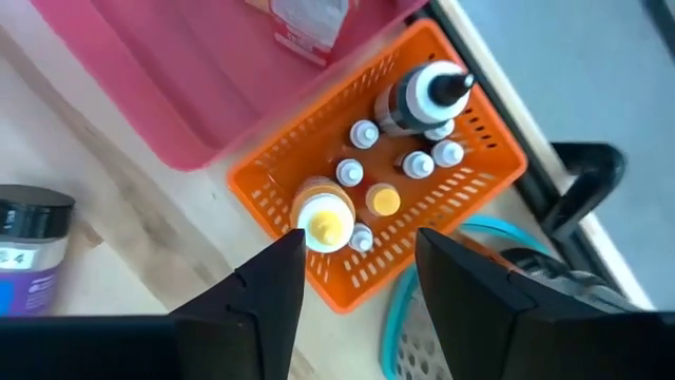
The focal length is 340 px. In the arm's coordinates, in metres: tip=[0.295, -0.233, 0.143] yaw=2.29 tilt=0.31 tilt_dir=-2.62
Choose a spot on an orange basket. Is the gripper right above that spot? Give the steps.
Orange basket: pixel (480, 174)
Spot straight below the gripper: (351, 223)
Error right in the picture ~ 0.096 m
Error up in the picture ~ 0.021 m
Picture right, in the arm's axes = (cos(yaw), sin(yaw)) = (cos(2.29), sin(2.29)) = (-0.659, 0.752)
Picture up, in the arm's axes = (-sin(yaw), cos(yaw)) = (-0.752, -0.659)
Move = error right * picture right + error up * picture up = 0.096 * (-0.659, 0.752) + 0.021 * (-0.752, -0.659) = (-0.079, 0.058) m
Goal = tip + move = (0.295, -0.233) + (-0.079, 0.058) = (0.216, -0.175) m
Distance to move = sqrt((-0.079)**2 + 0.058**2) = 0.098 m
Lined up (within 0.02 m)? 0.098 >= 0.02, so no
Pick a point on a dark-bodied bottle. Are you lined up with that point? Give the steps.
Dark-bodied bottle: pixel (417, 96)
Spot straight below the gripper: (351, 223)
Error right in the picture ~ 0.031 m
Error up in the picture ~ 0.060 m
Picture right, in the arm's axes = (cos(yaw), sin(yaw)) = (cos(2.29), sin(2.29)) = (-0.659, 0.752)
Picture up, in the arm's axes = (-sin(yaw), cos(yaw)) = (-0.752, -0.659)
Move = error right * picture right + error up * picture up = 0.031 * (-0.659, 0.752) + 0.060 * (-0.752, -0.659) = (-0.066, -0.016) m
Goal = tip + move = (0.295, -0.233) + (-0.066, -0.016) = (0.229, -0.249) m
Distance to move = sqrt((-0.066)**2 + (-0.016)**2) = 0.068 m
Lined up (within 0.02 m)? 0.068 >= 0.02, so no
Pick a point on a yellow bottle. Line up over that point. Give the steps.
Yellow bottle: pixel (325, 215)
Spot straight below the gripper: (351, 223)
Error right in the picture ~ -0.013 m
Error up in the picture ~ 0.003 m
Picture right, in the arm's axes = (cos(yaw), sin(yaw)) = (cos(2.29), sin(2.29)) = (-0.659, 0.752)
Picture up, in the arm's axes = (-sin(yaw), cos(yaw)) = (-0.752, -0.659)
Move = error right * picture right + error up * picture up = -0.013 * (-0.659, 0.752) + 0.003 * (-0.752, -0.659) = (0.006, -0.012) m
Goal = tip + move = (0.295, -0.233) + (0.006, -0.012) = (0.301, -0.245) m
Distance to move = sqrt(0.006**2 + (-0.012)**2) = 0.013 m
Lined up to begin with (within 0.02 m)? 0.013 < 0.02, so yes
